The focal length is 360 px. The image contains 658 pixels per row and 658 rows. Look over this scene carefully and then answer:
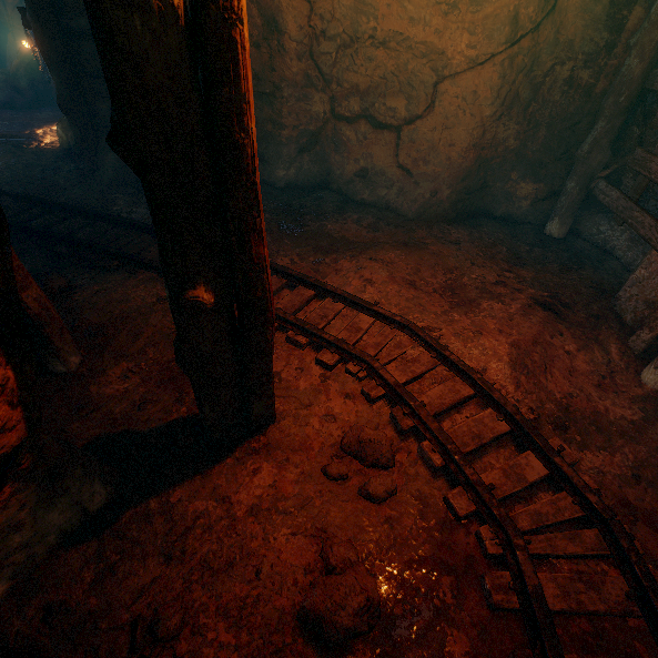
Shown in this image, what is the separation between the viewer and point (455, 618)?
2.04 meters

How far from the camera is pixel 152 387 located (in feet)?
10.7

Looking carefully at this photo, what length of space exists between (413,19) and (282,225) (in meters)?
3.31

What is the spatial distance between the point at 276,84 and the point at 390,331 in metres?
4.53

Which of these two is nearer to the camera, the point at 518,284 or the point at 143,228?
the point at 518,284

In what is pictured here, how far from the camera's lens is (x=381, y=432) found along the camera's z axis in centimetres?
287

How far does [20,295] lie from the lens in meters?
2.66

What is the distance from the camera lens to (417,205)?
6.04 m

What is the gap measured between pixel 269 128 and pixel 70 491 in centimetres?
602

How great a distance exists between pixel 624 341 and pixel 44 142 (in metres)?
11.1

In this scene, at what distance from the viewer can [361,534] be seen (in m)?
2.35

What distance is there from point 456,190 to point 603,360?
343cm

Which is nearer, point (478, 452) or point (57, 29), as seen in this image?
point (478, 452)

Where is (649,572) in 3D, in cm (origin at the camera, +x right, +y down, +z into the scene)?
(195, 147, 215)

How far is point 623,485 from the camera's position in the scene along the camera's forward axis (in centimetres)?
283

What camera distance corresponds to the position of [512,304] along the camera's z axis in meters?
4.19

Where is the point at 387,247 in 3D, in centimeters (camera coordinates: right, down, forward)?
(86, -118, 511)

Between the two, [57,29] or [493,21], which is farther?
[57,29]

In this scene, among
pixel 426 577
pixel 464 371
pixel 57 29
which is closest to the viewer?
pixel 426 577

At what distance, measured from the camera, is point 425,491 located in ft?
8.70

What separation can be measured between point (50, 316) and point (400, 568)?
323 cm

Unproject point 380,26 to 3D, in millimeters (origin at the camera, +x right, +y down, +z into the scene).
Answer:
(708, -4183, 4841)

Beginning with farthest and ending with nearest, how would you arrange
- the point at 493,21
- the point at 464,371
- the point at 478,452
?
1. the point at 493,21
2. the point at 464,371
3. the point at 478,452
